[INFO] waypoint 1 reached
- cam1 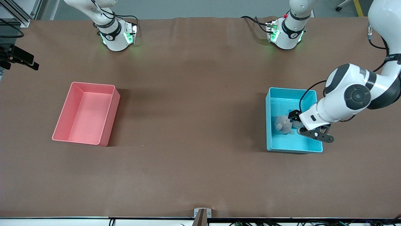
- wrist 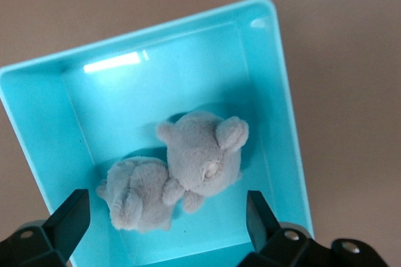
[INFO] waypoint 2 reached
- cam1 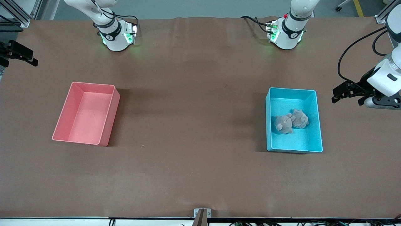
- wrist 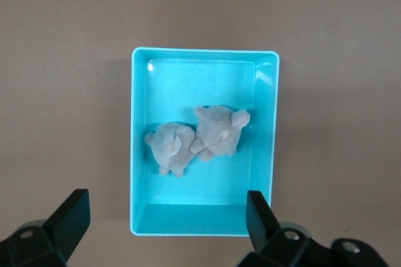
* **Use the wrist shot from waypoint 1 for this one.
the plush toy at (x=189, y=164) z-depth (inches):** 11
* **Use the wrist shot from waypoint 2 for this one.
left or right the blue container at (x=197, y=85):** right
